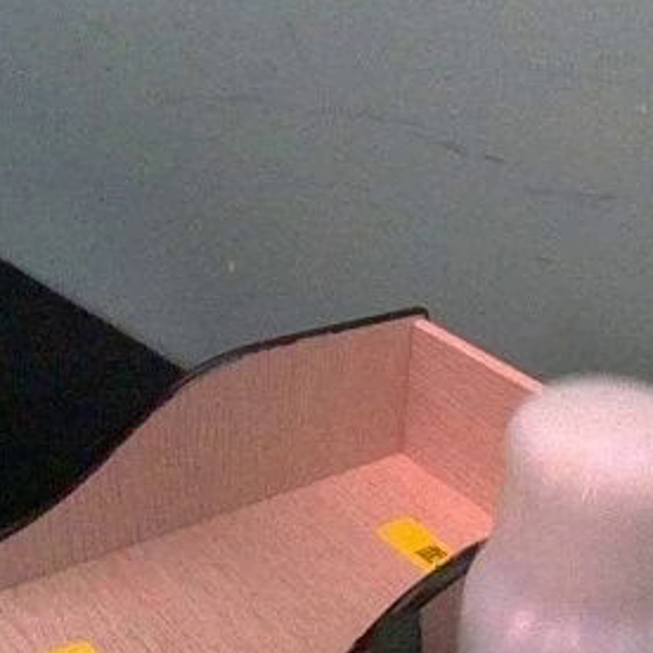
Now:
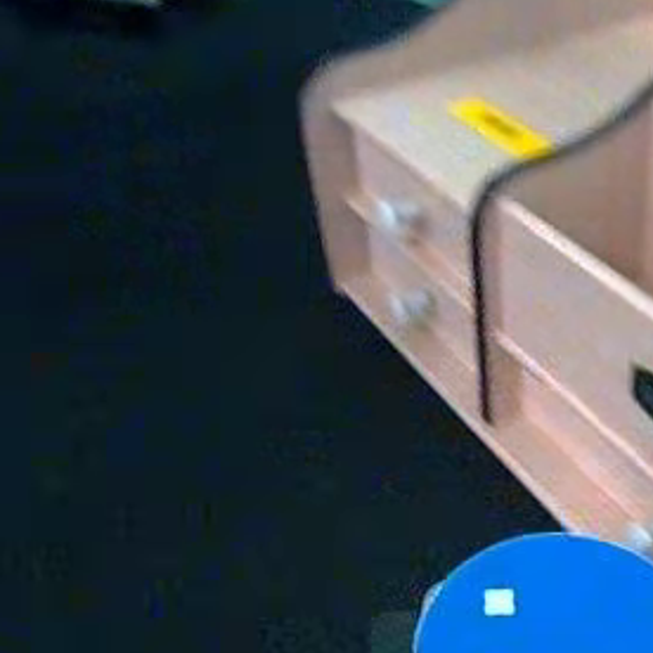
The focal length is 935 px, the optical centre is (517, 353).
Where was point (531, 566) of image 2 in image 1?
out of view
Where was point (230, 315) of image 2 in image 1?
out of view
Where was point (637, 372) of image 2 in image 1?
out of view
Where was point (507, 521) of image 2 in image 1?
out of view
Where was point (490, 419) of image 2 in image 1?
out of view
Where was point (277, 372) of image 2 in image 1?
out of view
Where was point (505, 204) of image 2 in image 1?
out of view
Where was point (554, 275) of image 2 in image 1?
out of view
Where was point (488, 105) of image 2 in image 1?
out of view
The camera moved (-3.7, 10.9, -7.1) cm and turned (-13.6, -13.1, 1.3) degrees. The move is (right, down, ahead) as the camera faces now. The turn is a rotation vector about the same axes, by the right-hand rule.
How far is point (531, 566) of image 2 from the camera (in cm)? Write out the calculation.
Match in image 1: out of view, so can't triangulate
Depth ≈ 15.1 cm
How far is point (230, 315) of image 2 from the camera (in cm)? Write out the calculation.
Match in image 1: out of view, so can't triangulate
Depth ≈ 38.3 cm
